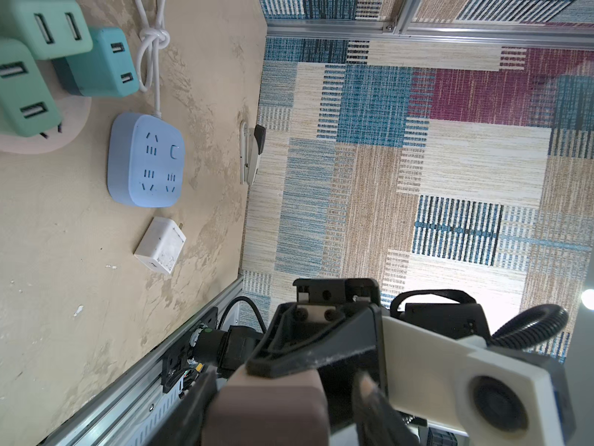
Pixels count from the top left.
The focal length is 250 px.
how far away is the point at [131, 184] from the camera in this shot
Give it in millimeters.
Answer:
257 mm
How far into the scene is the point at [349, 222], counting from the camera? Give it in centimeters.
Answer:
76.9 cm
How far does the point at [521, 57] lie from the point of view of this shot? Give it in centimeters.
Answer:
68.4 cm
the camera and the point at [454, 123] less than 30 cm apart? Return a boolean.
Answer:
false
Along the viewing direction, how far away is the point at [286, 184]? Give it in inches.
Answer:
30.9 in
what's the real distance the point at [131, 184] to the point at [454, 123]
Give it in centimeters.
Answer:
80.1 cm
